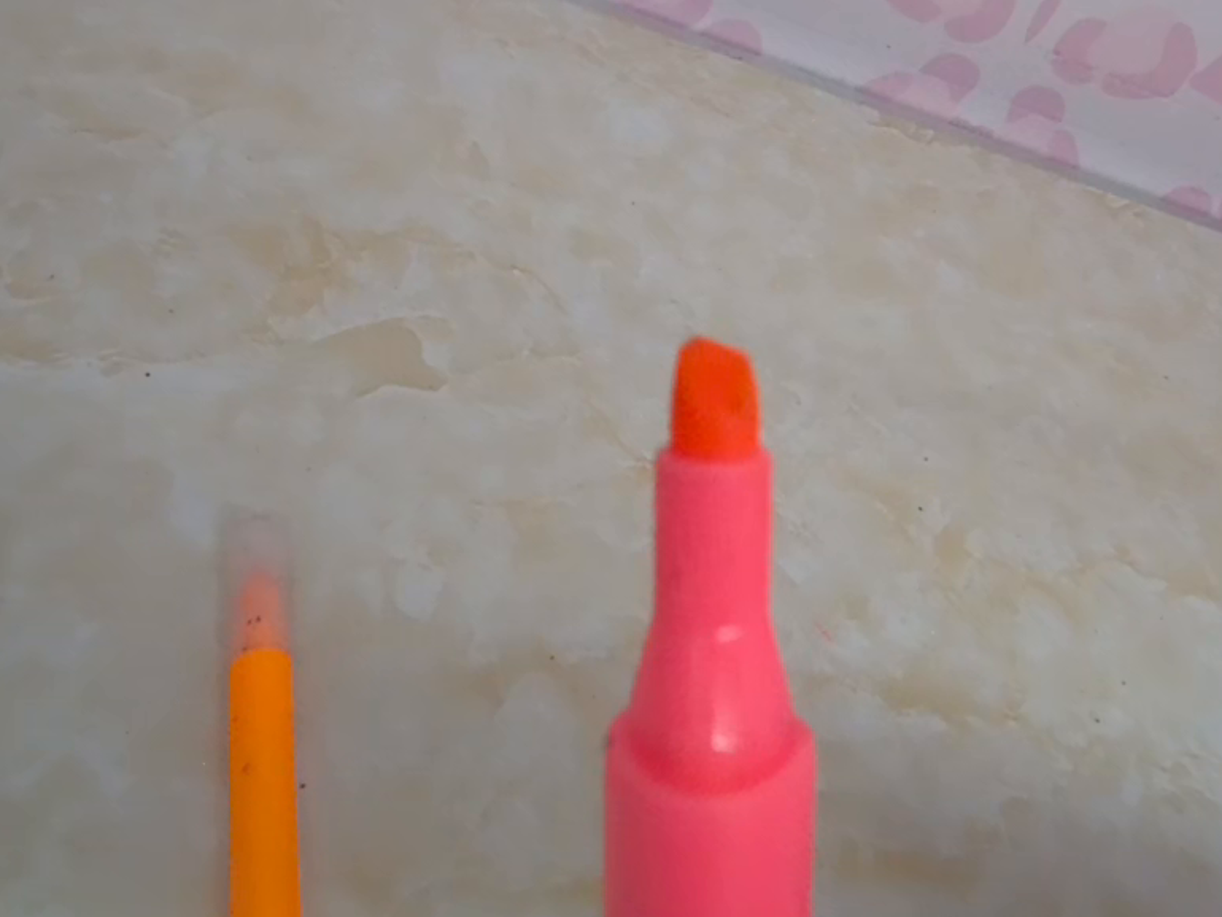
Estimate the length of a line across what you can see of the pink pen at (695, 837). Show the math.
Physical size ≈ 1.4 cm
Edges: (606, 836), (814, 840)
Size in the image = √((814 - 606)² + (840 - 836)²) = 208 px
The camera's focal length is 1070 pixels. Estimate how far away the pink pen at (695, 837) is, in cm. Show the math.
Distance from the camera = focal length × physical size / size in the image = 1070 × 1.4 / 208 = 7.2 cm
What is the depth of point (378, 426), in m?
0.341
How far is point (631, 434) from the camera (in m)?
0.373
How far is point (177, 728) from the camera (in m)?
0.272
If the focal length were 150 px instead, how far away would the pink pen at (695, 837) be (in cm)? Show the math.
Distance from the camera = focal length × physical size / size in the image = 150 × 1.4 / 208 = 1.0 cm
